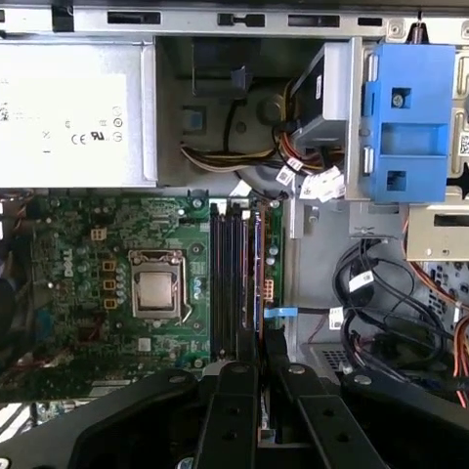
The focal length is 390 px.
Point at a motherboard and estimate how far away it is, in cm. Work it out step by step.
Pixel: (124, 264)
Endpoints: (50, 298), (280, 298)
Size in pixels = 280 − 50 = 230 px
True size ≈ 22.2 cm
Distance from the camera = focal length × true size ÷ size in pixels = 390 × 22.2 ÷ 230 = 37.6 cm
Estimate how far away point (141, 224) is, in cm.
36.2
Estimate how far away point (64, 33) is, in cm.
19.8
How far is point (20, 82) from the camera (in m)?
0.208
